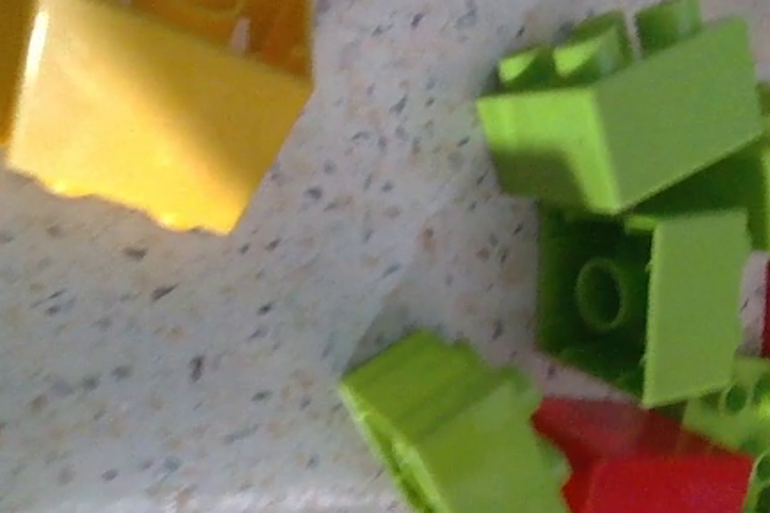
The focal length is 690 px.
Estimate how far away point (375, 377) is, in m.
0.12
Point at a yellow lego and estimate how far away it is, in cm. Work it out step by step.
Pixel: (169, 80)
Edge pixels: (36, 16), (306, 99)
Apparent size = √((306 − 36)² + (99 − 16)²) = 282 px
True size ≈ 3.1 cm
Distance from the camera = focal length × true size / apparent size = 690 × 3.1 / 282 = 7.6 cm
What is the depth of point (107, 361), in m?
0.11
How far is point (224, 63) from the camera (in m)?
0.08
